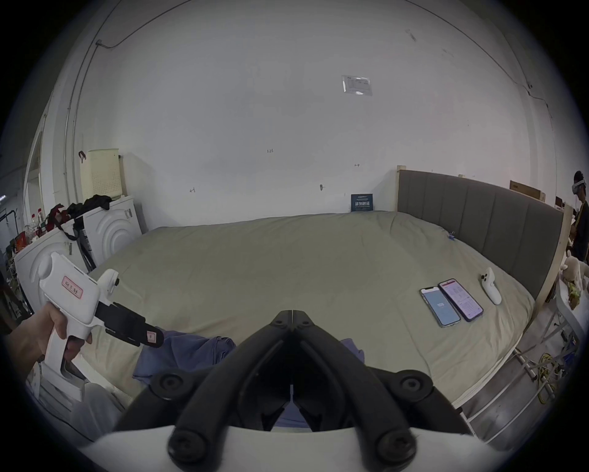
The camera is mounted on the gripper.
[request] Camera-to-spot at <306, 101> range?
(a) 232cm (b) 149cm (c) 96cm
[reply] c
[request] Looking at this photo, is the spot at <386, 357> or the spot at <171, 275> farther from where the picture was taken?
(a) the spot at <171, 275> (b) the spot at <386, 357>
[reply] a
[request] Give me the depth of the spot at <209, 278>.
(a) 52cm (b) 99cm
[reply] a
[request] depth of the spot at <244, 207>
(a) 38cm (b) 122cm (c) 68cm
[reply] b
